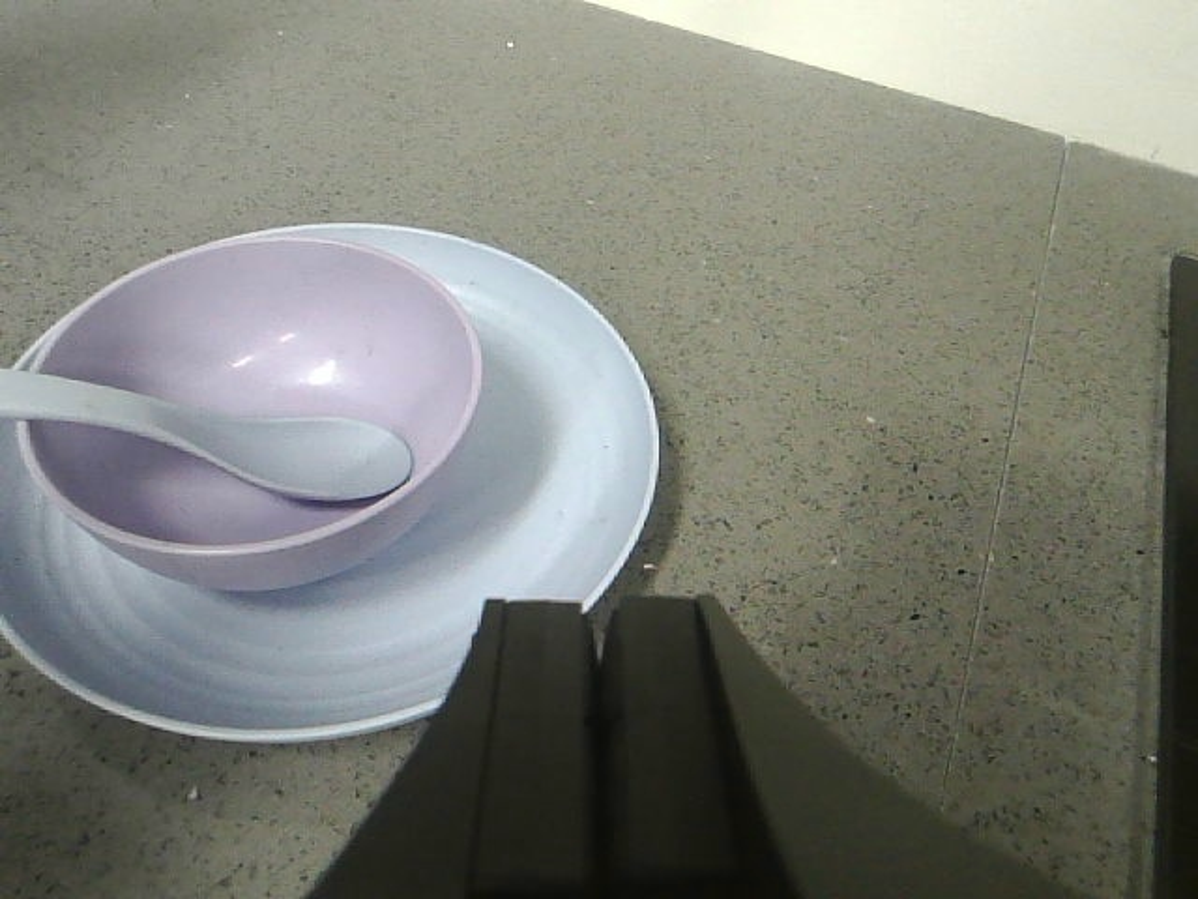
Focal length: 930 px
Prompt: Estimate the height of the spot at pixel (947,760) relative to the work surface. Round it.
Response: 0.00 m

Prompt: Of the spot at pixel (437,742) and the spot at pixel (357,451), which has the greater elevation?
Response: the spot at pixel (437,742)

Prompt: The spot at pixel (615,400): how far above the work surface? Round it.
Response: 0.02 m

